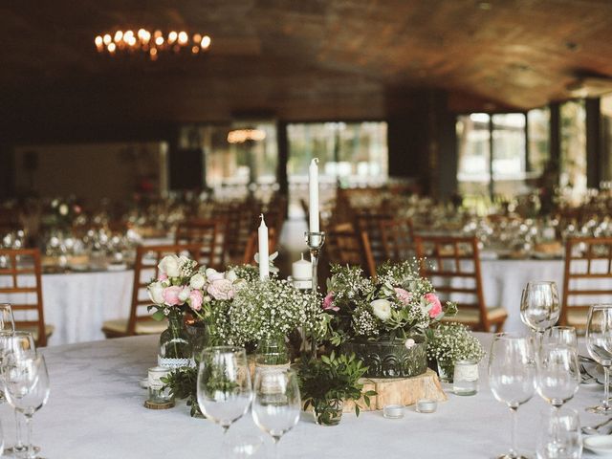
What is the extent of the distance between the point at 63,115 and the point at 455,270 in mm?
17426

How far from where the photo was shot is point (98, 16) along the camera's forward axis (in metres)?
12.9

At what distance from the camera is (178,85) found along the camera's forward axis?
19672 mm

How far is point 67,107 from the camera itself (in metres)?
21.0

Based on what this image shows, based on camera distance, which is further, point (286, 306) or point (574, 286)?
point (574, 286)

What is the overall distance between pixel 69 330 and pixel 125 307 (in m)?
0.42

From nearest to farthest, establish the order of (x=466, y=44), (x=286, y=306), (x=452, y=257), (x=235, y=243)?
(x=286, y=306) → (x=452, y=257) → (x=235, y=243) → (x=466, y=44)

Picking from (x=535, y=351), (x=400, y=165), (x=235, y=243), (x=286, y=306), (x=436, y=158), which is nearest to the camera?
(x=535, y=351)

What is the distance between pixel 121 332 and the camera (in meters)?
4.90

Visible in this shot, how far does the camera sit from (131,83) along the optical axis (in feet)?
64.5

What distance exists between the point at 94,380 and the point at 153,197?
1456 cm

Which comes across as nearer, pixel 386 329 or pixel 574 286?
pixel 386 329

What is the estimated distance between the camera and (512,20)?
38.7 ft

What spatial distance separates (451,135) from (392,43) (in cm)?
530

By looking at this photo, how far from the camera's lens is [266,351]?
6.53 ft

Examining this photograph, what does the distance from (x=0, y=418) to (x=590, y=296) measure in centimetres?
431

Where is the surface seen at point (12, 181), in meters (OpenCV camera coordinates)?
(-7.34, -1.21, 21.16)

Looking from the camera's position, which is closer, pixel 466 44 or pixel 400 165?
pixel 466 44

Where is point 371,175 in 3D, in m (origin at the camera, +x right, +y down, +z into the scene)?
(1.82, -1.50, 23.48)

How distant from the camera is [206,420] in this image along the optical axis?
6.35 feet

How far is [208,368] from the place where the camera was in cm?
144

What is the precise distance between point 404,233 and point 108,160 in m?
15.7

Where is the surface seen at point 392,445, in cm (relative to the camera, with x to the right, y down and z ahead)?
(18, 44, 174)
